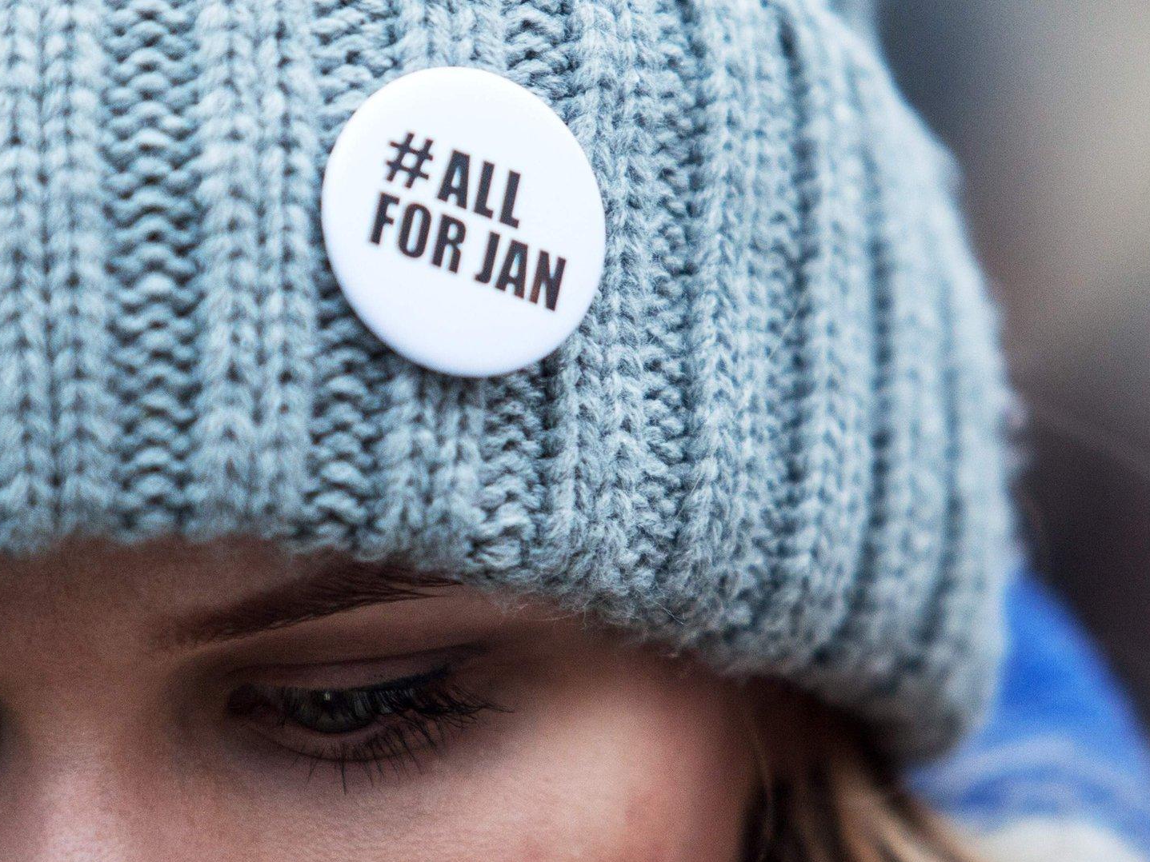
the white round pin badge located at [462, 221] distance from viewpoint: 264 millimeters
the spot at pixel [529, 299] distance from viewpoint: 265 millimeters
the spot at pixel [520, 690] distance from viewpoint: 286 millimeters
the spot at pixel [522, 764] distance from viewpoint: 284 millimeters
the spot at pixel [927, 535] distance from viewpoint: 310 millimeters
estimated 3D distance, the spot at pixel [520, 690] to the white round pin badge located at [462, 221]: 64 millimeters
